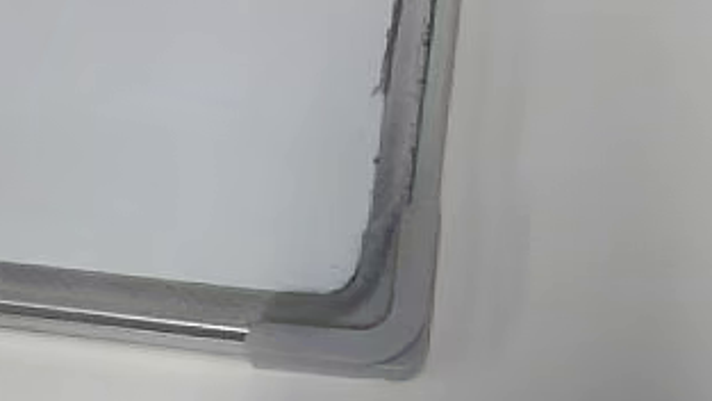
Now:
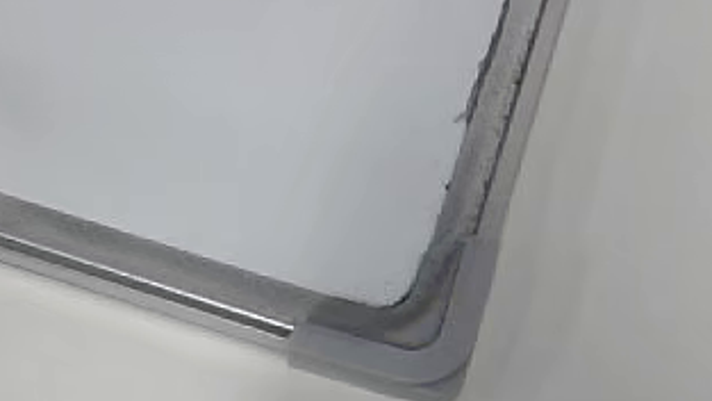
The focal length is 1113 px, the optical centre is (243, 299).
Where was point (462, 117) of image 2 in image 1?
[379, 89]
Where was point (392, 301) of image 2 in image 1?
[341, 285]
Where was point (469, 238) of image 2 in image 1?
[405, 207]
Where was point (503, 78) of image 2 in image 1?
[412, 43]
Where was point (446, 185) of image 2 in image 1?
[375, 160]
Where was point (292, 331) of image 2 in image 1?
[248, 334]
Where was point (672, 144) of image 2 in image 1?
[593, 74]
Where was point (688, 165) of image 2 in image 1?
[613, 91]
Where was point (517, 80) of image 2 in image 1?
[426, 41]
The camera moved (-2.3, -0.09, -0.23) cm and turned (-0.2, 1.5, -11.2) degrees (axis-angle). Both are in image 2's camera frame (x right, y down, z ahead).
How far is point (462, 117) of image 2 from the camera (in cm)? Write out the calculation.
In image 1: (379, 89)
Lens distortion: small
Without the rotation = (379, 89) rotated by (0.2, -1.5, 11.2) degrees = (388, 113)
Shift in x = 388 − 462 = -74 px
Pixels from centre = 388 − 243 = 145 px
Depth = (focal length × move right − pixels from centre × move ahead) ÷ shift = (1113 × (-2.3) − 145 × (-0.23)) ÷ (-74) = (-2559.9 − (-33.35)) ÷ (-74) = -2526.55 ÷ (-74) = 34.1 cm
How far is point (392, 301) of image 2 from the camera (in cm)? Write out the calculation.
In image 1: (341, 285)
Lens distortion: small
Without the rotation = (341, 285) rotated by (0.2, -1.5, 11.2) degrees = (313, 298)
Shift in x = 313 − 392 = -79 px
Pixels from centre = 313 − 243 = 70 px
Depth = (focal length × move right − pixels from centre × move ahead) ÷ shift = (1113 × (-2.3) − 70 × (-0.23)) ÷ (-79) = (-2559.9 − (-16.1)) ÷ (-79) = -2543.8 ÷ (-79) = 32.2 cm
